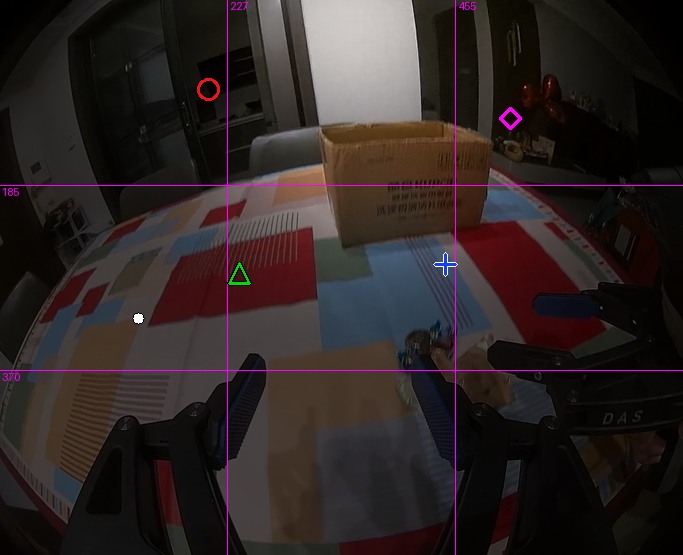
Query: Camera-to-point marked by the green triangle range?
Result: About 36.2 centimetres
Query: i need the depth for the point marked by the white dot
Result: About 31.6 centimetres
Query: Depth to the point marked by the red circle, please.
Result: About 245.8 centimetres
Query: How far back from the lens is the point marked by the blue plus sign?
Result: About 32.8 centimetres
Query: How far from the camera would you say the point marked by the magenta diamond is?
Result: About 173.8 centimetres
